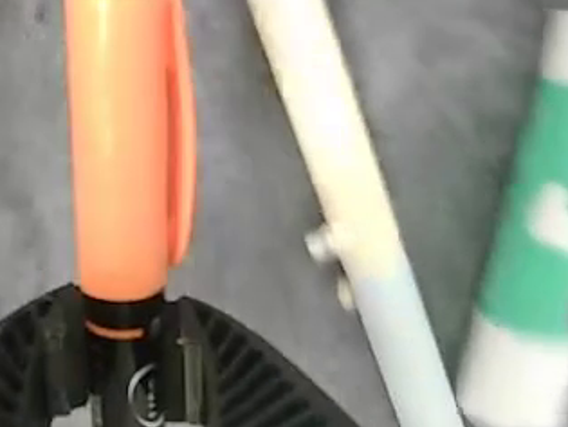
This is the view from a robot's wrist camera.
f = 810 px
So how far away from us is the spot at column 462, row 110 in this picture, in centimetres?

16.5 centimetres

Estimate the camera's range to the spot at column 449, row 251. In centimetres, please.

17.3 centimetres

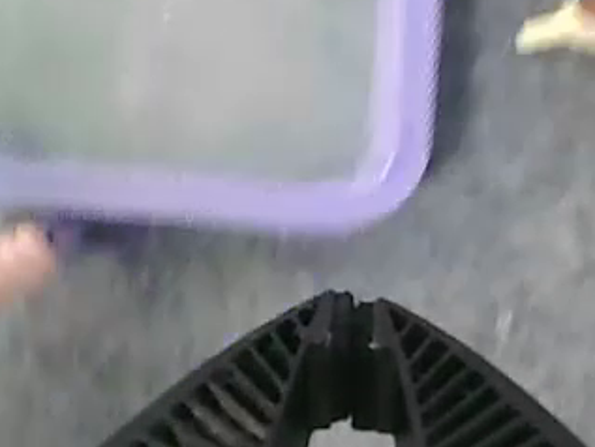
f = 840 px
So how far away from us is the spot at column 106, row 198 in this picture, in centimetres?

24.3 centimetres

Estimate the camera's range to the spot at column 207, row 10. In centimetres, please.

23.3 centimetres

